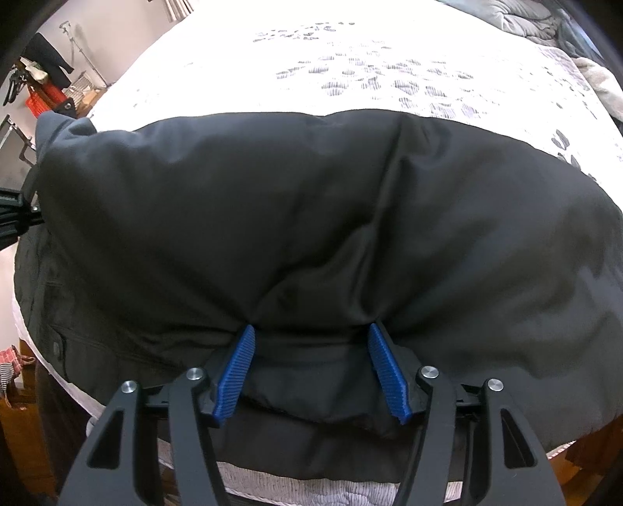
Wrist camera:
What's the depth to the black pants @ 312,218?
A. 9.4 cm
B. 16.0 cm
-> A.
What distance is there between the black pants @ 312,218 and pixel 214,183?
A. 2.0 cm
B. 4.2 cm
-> B.
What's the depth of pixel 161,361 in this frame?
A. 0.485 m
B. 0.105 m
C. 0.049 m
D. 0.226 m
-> B.
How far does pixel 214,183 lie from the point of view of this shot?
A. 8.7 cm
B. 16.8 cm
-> A.
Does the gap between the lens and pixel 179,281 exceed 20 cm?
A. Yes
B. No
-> B.
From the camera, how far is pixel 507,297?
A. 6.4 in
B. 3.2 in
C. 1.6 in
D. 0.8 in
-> B.
